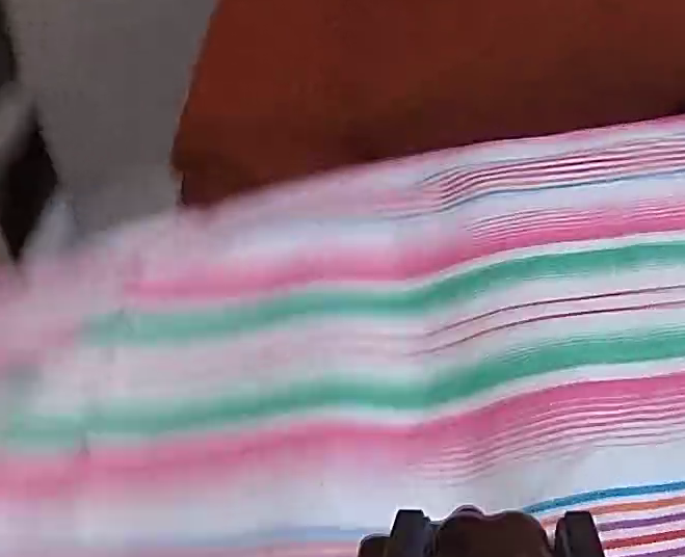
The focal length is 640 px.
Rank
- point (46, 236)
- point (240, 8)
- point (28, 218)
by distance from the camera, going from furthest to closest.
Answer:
point (28, 218) → point (46, 236) → point (240, 8)

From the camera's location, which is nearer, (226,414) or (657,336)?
(657,336)

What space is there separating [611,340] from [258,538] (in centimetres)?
13.1

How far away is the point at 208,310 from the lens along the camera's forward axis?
0.868 feet

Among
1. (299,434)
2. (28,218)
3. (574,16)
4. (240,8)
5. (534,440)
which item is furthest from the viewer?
(28,218)

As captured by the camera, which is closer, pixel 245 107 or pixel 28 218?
pixel 245 107

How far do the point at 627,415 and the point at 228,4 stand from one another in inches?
13.91

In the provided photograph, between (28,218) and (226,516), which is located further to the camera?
(28,218)

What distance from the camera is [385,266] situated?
0.863ft

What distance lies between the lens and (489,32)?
34.6 cm

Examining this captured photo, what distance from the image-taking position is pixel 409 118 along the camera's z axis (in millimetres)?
368

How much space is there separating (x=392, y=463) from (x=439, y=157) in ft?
0.583

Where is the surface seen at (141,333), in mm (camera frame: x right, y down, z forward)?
(-86, 21, 262)

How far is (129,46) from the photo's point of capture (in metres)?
0.777

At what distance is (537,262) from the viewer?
234 millimetres

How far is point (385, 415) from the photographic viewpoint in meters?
0.207

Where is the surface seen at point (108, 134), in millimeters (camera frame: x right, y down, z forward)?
(-334, -204, 844)

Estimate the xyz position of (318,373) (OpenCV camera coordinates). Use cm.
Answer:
(-0.9, 3.3, 22.6)

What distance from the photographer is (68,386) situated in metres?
0.251

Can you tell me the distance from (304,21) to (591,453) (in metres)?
0.314

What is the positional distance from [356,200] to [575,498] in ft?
0.602

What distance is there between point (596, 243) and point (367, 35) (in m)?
0.206

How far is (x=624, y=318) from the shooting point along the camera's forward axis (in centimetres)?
20.3
